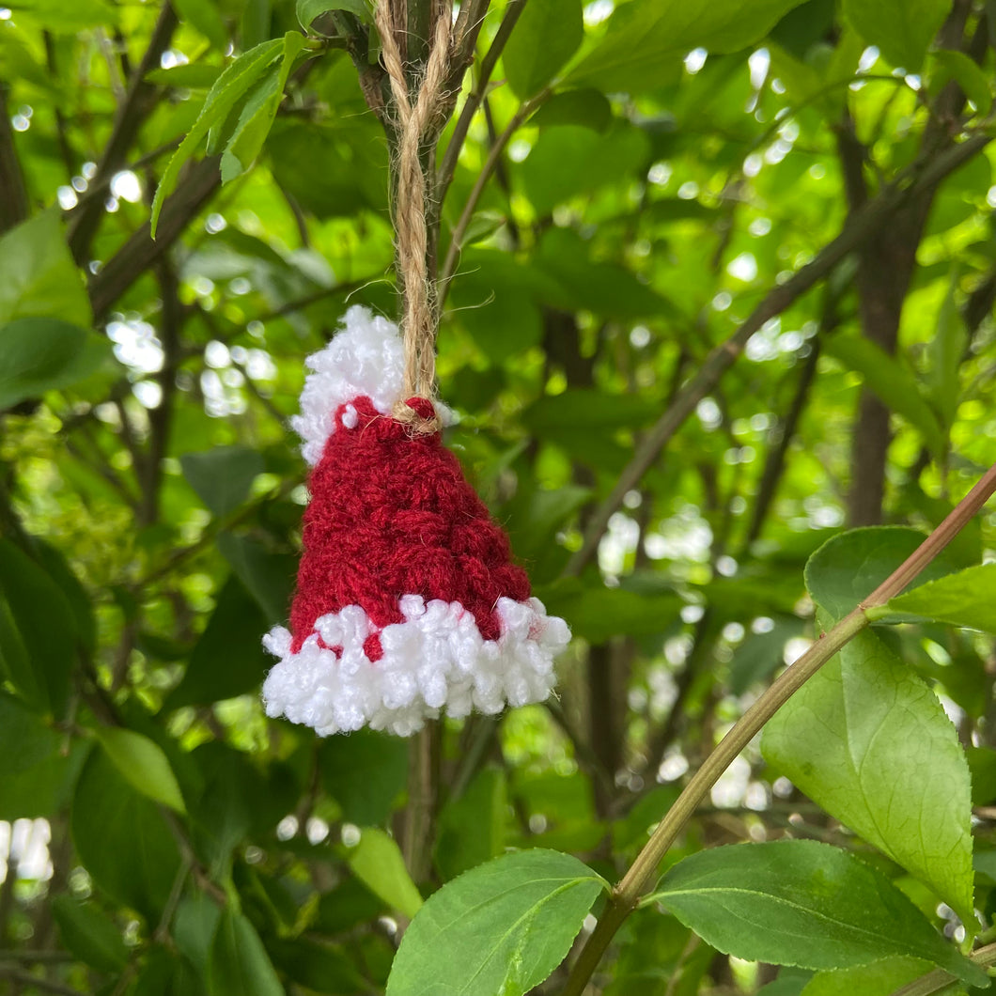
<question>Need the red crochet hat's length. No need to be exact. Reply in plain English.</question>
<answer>The true length of the red crochet hat, not its pixel size, is 8 centimeters.</answer>
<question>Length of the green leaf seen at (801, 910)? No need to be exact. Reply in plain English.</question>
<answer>From one end to the other, the green leaf seen at (801, 910) is roughly 6 centimeters.</answer>
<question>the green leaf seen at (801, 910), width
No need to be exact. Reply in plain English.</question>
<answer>A gripper closing on the green leaf seen at (801, 910) needs an opening of about 2 centimeters.</answer>
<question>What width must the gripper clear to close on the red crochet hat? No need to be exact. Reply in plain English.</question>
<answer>The red crochet hat is approximately 5 centimeters in width.</answer>
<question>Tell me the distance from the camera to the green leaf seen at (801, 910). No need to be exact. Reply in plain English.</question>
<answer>From the viewpoint of this photo, the green leaf seen at (801, 910) is 26 centimeters away.</answer>
